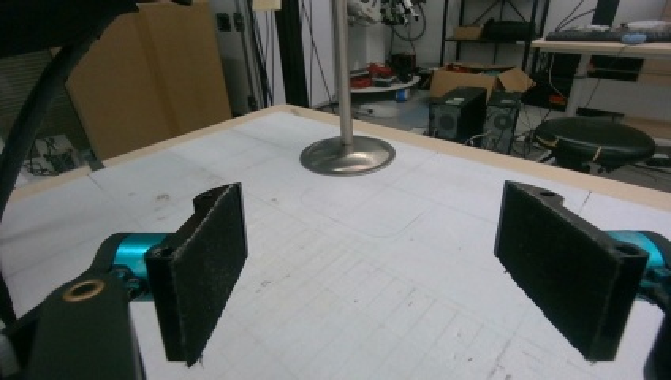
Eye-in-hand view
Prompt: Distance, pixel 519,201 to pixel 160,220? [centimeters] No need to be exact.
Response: 41 cm

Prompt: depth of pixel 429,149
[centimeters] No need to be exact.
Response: 54 cm

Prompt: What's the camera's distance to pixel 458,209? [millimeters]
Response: 390 mm

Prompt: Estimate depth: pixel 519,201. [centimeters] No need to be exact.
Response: 9 cm

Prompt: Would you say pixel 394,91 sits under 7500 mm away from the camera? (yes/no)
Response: yes

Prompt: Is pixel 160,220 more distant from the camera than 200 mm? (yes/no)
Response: yes

